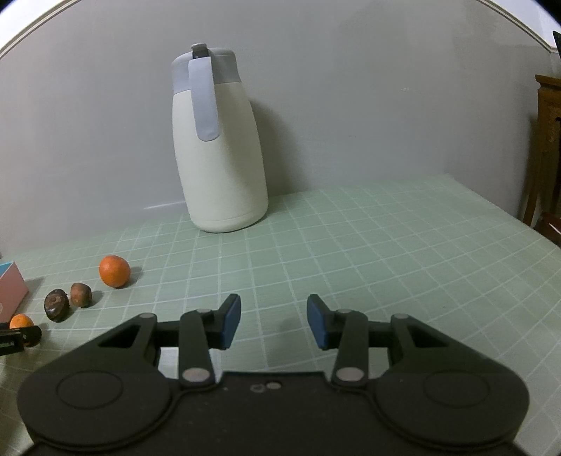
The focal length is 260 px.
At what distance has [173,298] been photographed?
0.851 feet

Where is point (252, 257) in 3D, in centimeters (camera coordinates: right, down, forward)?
(-2.7, 2.3, 31.1)

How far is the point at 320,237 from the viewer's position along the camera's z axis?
331 millimetres

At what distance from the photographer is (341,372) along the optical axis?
58 millimetres

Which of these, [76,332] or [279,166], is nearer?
[76,332]

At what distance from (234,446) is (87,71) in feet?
1.92

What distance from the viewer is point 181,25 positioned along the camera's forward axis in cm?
32.6

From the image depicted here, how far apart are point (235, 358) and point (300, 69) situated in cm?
45.0

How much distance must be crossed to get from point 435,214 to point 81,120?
0.66 metres

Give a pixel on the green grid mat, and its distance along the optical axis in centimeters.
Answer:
(386,263), 26.7 centimeters

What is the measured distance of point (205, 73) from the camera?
0.24 metres

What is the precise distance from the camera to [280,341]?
0.656 feet

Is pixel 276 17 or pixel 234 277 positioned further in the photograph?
pixel 276 17

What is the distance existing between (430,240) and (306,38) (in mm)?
394

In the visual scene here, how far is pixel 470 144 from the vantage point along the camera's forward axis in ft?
1.59

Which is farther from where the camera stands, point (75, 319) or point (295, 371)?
point (75, 319)

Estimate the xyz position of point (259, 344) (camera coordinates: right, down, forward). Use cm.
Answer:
(-1.2, 8.6, 19.9)

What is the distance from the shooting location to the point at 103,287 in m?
0.29
